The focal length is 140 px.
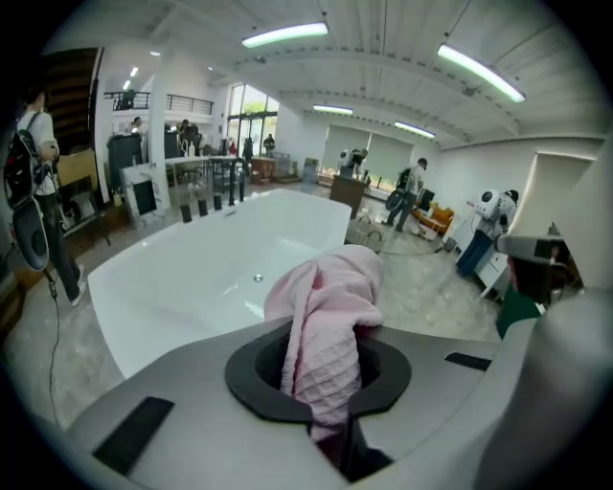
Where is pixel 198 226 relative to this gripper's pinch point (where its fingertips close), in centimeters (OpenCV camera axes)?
(-54.9, -14.3, 48.7)

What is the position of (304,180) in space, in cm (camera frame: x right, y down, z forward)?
(-27.2, -253.0, 541.0)

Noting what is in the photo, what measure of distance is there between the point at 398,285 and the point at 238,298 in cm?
142.7

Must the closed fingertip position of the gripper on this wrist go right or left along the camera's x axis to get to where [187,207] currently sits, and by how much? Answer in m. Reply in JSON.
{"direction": "left", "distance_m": 0.566}

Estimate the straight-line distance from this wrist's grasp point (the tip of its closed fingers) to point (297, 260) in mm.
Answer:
1109

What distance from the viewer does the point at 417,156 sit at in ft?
12.268

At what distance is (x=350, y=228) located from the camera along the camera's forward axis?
1.286 m

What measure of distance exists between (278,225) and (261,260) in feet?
1.290

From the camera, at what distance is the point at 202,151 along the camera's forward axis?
272.7 centimetres

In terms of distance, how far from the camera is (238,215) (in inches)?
33.12

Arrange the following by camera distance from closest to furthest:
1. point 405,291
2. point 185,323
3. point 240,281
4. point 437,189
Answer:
point 185,323 < point 240,281 < point 405,291 < point 437,189

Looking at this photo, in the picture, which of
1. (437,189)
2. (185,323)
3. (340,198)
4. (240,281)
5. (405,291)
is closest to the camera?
(185,323)

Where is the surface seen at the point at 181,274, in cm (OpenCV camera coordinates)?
(-59.9, 13.6, 53.5)

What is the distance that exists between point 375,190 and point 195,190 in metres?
5.871

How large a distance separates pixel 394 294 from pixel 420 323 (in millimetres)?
355

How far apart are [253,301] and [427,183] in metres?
6.137

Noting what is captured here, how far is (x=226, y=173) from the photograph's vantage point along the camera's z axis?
3.023 metres

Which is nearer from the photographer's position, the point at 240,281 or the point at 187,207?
the point at 187,207

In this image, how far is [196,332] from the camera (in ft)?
1.779

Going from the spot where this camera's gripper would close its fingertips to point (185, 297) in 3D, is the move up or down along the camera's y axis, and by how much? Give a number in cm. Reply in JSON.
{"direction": "down", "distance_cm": 20.3}

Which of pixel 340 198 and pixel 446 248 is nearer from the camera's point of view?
pixel 340 198

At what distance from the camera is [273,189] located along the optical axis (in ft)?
12.549

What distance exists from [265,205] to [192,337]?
3.242ft

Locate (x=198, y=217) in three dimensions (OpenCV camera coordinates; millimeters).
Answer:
(-550, -133, 604)

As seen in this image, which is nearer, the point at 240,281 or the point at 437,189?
the point at 240,281

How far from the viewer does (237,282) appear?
2.912ft

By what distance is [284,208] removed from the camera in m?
1.349
